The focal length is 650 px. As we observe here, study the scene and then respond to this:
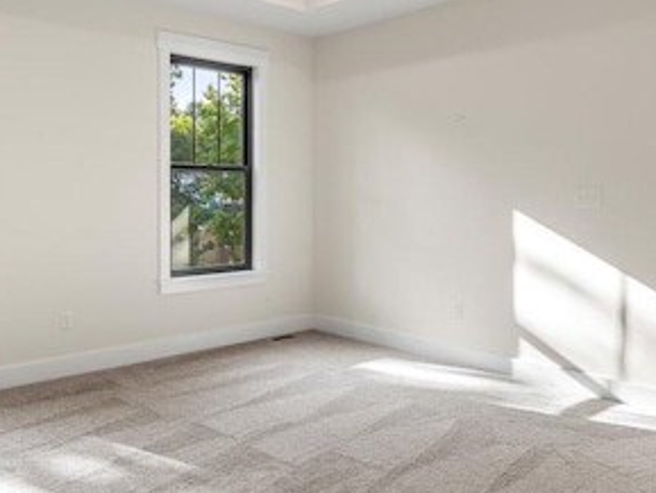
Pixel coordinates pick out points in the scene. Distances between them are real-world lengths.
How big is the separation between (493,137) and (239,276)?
2.35 metres

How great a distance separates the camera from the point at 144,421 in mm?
3669

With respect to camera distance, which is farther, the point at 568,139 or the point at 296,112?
the point at 296,112

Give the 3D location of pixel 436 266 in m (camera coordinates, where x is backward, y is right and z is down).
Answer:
(-5.30, 0.84, 0.14)

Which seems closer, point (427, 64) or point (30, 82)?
point (30, 82)

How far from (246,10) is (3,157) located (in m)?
2.23

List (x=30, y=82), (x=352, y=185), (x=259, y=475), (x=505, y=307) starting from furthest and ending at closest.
1. (x=352, y=185)
2. (x=505, y=307)
3. (x=30, y=82)
4. (x=259, y=475)

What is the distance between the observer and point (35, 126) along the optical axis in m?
4.20

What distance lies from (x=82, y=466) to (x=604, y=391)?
127 inches

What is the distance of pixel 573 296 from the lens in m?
4.53

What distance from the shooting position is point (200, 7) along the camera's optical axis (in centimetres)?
496

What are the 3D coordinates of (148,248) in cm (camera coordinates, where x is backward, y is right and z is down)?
(-493, -141, 1)

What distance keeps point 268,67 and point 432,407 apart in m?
3.22

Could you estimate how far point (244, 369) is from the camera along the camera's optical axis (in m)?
4.79

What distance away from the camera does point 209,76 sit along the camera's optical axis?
540cm

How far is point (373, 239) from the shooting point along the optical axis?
5.73 meters

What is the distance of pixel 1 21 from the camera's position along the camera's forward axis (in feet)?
13.1

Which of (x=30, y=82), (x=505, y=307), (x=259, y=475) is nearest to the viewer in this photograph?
(x=259, y=475)

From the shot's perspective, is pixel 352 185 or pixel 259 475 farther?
pixel 352 185

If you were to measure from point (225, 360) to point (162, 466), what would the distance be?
1944mm

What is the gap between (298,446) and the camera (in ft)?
11.2

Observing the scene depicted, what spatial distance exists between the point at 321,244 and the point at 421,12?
2255 mm

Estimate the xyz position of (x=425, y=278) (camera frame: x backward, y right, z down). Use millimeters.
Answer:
(-5379, 761, 238)
